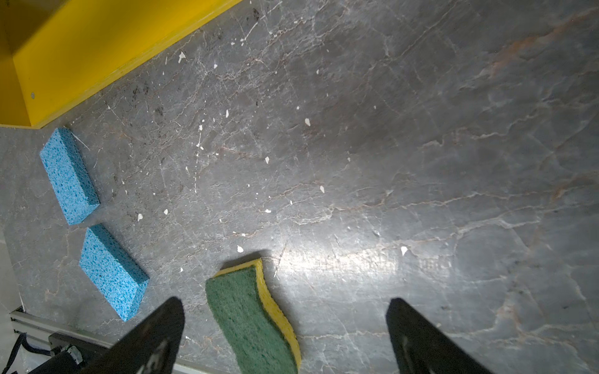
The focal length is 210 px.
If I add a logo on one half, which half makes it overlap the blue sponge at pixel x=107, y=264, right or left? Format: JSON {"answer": "left"}
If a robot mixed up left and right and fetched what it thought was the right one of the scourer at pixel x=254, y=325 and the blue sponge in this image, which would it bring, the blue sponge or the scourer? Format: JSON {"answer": "the blue sponge"}
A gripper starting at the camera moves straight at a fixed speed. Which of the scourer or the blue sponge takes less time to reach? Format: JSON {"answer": "the scourer"}
